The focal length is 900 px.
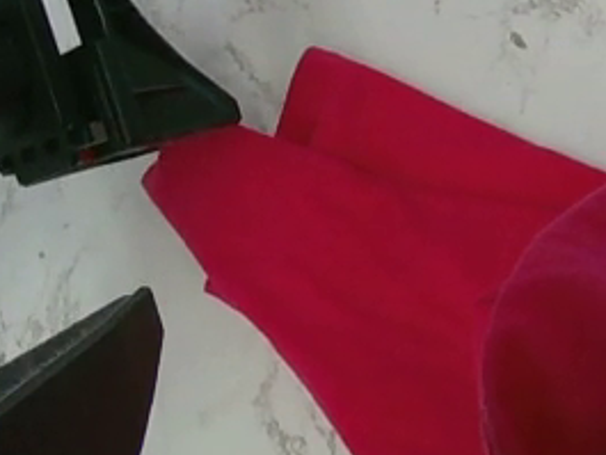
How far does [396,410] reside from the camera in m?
0.400

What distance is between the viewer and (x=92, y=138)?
1.316ft

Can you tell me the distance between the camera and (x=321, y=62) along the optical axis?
487 mm

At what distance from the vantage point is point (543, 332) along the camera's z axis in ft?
0.423

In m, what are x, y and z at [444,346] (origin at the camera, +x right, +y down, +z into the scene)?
(0.064, 0.053, 0.398)

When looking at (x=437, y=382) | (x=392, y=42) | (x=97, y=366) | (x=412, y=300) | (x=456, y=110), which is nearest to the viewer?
(x=97, y=366)

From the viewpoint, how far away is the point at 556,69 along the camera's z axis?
434 millimetres

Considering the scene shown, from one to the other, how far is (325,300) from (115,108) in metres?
0.135

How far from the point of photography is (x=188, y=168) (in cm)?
50.2

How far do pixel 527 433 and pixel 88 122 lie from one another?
1.018 ft

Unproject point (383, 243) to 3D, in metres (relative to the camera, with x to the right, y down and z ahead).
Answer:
(0.041, 0.008, 0.443)

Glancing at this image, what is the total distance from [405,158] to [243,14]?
162mm

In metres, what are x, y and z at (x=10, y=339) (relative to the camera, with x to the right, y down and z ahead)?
(-0.168, 0.065, 0.547)

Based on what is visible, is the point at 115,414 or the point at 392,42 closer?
the point at 115,414

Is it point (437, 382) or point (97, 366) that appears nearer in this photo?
point (97, 366)

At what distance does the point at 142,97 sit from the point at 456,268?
0.165 metres

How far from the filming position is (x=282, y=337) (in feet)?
1.467

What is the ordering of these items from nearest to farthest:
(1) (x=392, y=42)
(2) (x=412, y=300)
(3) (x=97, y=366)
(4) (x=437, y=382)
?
(3) (x=97, y=366), (4) (x=437, y=382), (2) (x=412, y=300), (1) (x=392, y=42)

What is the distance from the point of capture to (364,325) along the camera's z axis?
1.394 feet

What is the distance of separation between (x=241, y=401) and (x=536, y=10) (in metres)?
0.250

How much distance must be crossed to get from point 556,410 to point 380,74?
1.186 feet

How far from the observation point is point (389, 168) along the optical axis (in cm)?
45.8

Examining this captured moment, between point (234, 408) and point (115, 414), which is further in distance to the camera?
point (234, 408)
